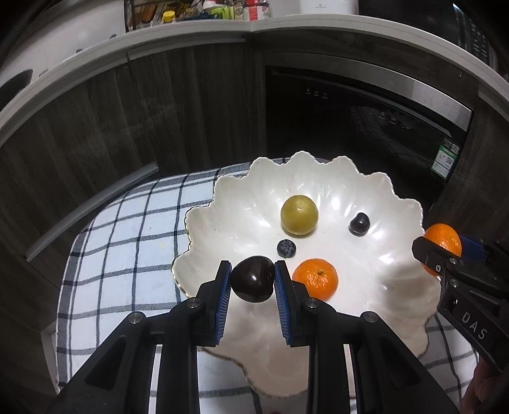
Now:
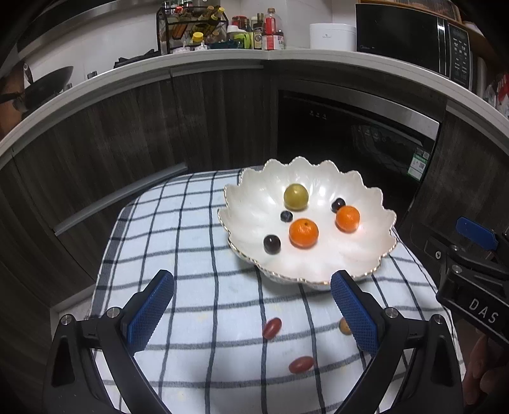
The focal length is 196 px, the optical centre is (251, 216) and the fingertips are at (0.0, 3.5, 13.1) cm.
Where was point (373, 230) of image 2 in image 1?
[413, 267]
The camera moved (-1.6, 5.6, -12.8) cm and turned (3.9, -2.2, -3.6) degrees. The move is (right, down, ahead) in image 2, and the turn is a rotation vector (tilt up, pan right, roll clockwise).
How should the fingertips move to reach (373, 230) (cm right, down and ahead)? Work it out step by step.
Same point in image 1: (413, 267)
Lens distortion: too large to triangulate
Depth ≈ 29.2 cm
Right of the camera ≈ 21.3 cm
Down from the camera ≈ 2.4 cm
Offset = (right, down, depth) − fingertips = (21.3, 2.4, 29.2) − (0.0, 3.5, 13.1) = (21.3, -1.1, 16.1) cm
Between the fingers? no
